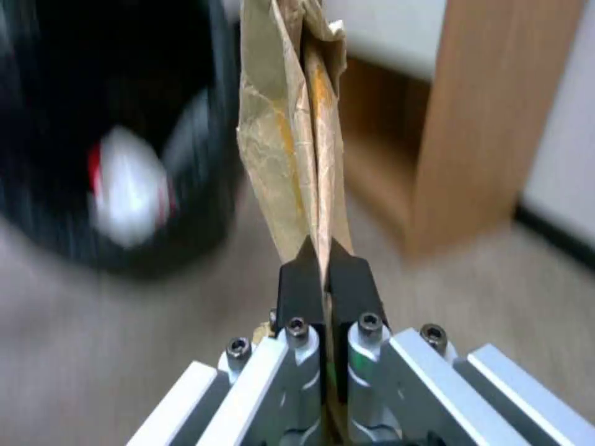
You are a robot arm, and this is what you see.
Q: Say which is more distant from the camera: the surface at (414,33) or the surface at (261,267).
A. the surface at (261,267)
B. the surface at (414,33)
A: A
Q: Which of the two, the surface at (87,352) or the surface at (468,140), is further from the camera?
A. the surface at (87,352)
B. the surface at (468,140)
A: B
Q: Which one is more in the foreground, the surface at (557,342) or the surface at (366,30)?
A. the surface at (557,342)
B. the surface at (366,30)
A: A
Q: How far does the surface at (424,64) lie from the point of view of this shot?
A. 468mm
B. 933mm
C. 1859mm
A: A
